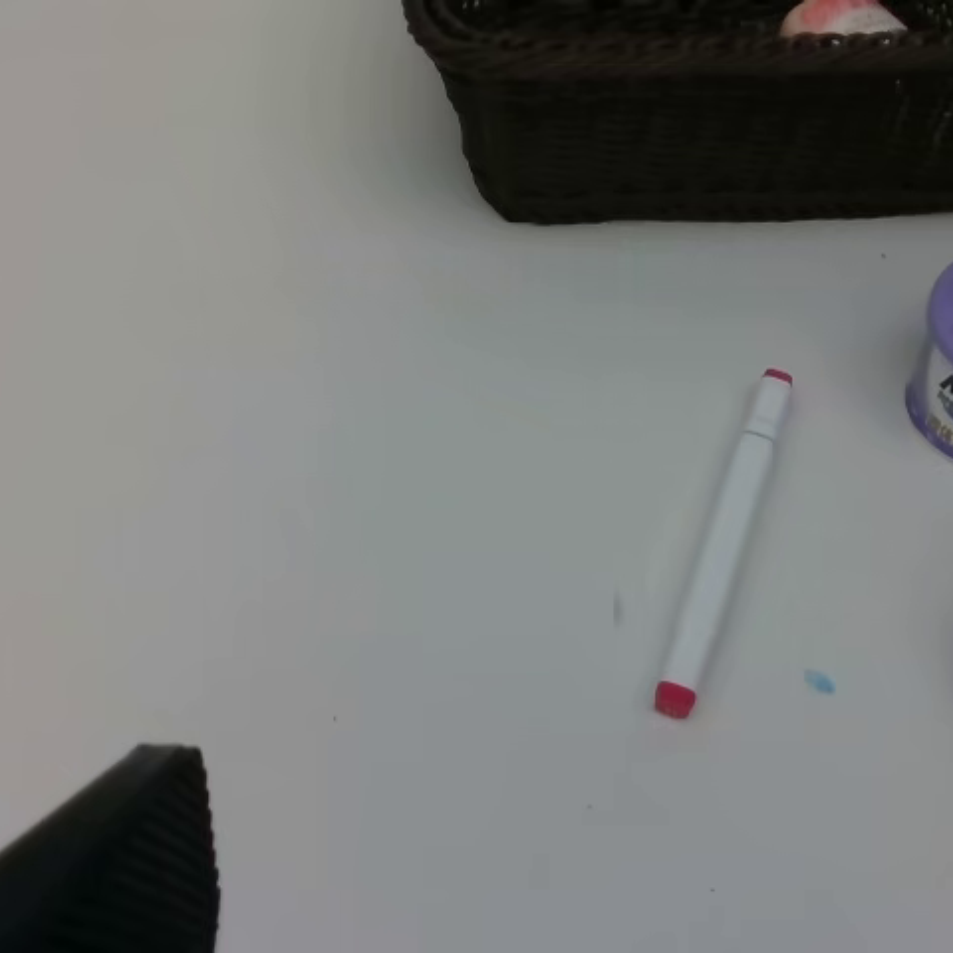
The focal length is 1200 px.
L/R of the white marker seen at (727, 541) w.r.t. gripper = right
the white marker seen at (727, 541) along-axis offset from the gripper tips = 0.390 m
